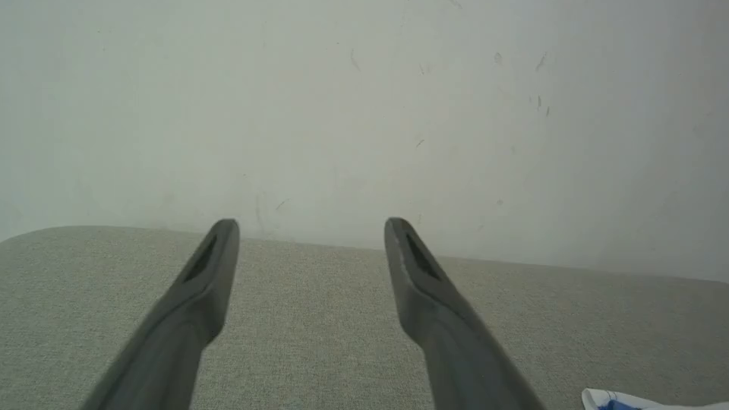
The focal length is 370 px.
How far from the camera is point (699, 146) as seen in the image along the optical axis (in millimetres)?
625

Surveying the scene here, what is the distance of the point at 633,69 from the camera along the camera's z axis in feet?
1.83

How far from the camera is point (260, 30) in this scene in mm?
474

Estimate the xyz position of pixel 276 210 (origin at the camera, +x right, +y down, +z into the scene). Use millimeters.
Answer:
(-144, 10, 596)

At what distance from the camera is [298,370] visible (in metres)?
0.28

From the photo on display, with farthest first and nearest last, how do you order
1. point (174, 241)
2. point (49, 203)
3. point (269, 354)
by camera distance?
1. point (49, 203)
2. point (174, 241)
3. point (269, 354)

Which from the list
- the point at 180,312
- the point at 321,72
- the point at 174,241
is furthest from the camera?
the point at 321,72

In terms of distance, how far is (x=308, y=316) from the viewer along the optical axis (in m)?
0.34

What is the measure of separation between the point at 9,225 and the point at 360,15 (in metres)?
0.66

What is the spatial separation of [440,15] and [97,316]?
1.692ft

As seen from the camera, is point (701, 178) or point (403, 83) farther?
point (701, 178)

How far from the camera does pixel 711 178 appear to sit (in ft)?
2.15

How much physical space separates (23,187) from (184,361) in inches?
27.27

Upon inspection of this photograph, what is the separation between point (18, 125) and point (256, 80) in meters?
0.37

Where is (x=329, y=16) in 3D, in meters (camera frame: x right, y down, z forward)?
(-0.046, -0.250, 0.477)

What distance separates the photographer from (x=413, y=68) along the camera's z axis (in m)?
0.52

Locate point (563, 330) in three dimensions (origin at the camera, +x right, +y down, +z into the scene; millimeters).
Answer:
(187, 119, 382)

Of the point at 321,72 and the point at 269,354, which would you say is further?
the point at 321,72

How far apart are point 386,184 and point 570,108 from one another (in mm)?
293

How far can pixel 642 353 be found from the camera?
1.220 ft

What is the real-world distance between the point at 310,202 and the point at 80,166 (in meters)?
0.36

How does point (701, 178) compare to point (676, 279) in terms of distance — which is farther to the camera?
point (701, 178)

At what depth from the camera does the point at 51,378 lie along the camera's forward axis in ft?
0.78
